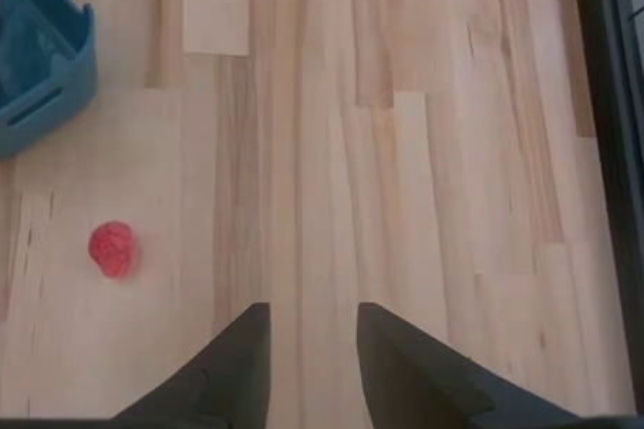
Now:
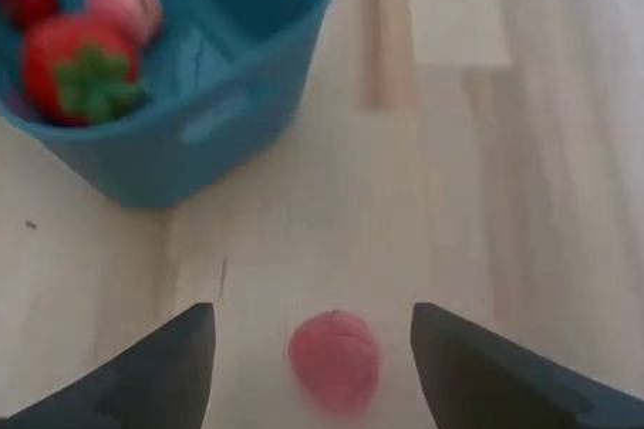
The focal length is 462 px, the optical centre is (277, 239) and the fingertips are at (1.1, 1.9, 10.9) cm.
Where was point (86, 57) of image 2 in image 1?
out of view
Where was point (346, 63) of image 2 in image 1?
[135, 47]
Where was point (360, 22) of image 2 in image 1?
[147, 13]
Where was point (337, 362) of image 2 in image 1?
[110, 249]
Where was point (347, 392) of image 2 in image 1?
[116, 264]
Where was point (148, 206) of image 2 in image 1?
out of view
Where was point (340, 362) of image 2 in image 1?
[111, 249]
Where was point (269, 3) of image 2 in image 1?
[69, 8]
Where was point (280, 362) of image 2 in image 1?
[87, 252]
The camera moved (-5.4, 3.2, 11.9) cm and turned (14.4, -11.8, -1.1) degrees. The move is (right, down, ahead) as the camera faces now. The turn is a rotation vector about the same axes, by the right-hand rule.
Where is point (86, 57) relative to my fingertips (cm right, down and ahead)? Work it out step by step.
Match in image 1: out of view, so can't triangulate
Depth ~ 15.8 cm
Right of the camera = (x - centre x) * depth / focal length = (86 - 277) * 15.8 / 462 = -6.5 cm
Down from the camera = (y - centre y) * depth / focal length = (57 - 239) * 15.8 / 462 = -6.2 cm
Offset = (right, down, depth) - fingertips = (-6.5, -6.2, 15.8) - (1.1, 1.9, 10.9) = (-7.6, -8.1, 4.9) cm
Is that point where the fingertips would close? no
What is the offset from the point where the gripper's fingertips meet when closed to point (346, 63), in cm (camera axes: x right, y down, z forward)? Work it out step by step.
Match in image 1: (135, 47)
Lens distortion: small
Corrected for the turn = (135, 47) rotated by (-14.4, 11.8, 1.1) degrees = (243, 176)
Parallax in y = 176 - 63 = 113 px
Pixels from centre = 176 - 239 = -63 px
Depth = (focal length * move down - pixels from centre * move ahead) / parallax = (462 * 3.2 - (-63) * 11.9) / 113 = (1478.4 - (-749.7)) / 113 = 2228.1 / 113 = 19.7 cm
Right of the camera = (x - centre x) * depth / focal length = (346 - 277) * 19.7 / 462 = 2.9 cm
Down from the camera = (y - centre y) * depth / focal length = (63 - 239) * 19.7 / 462 = -7.5 cm
Offset = (right, down, depth) - fingertips = (2.9, -7.5, 19.7) - (1.1, 1.9, 10.9) = (1.8, -9.4, 8.8) cm
Is that point where the fingertips would close? no
